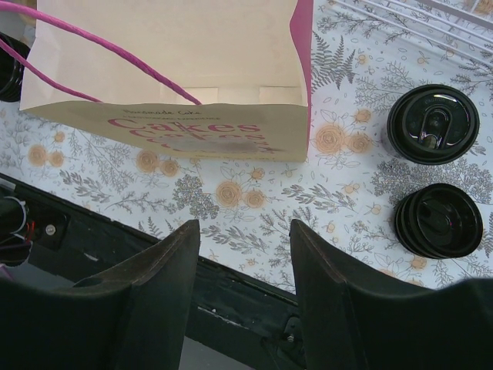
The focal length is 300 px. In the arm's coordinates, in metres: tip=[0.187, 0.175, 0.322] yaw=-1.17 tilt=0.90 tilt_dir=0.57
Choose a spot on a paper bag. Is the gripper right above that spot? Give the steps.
Paper bag: at (260, 117)
Spot straight below the gripper: (288, 203)
Error right in the picture ≈ -0.003 m
Error up in the picture ≈ 0.071 m
Picture right, in the arm's axes = (cos(yaw), sin(yaw)) = (cos(-1.17), sin(-1.17)) = (0.390, -0.921)
Picture up, in the arm's axes = (-sin(yaw), cos(yaw)) = (0.921, 0.390)
Move = error right × picture right + error up × picture up = -0.003 × (0.390, -0.921) + 0.071 × (0.921, 0.390) = (0.064, 0.030) m
New position = tip + move = (0.187, 0.175) + (0.064, 0.030) = (0.251, 0.205) m
Length of the move = √(0.064² + 0.030²) = 0.071 m
Lined up (within 0.02 m)? 0.071 ≥ 0.02, so no
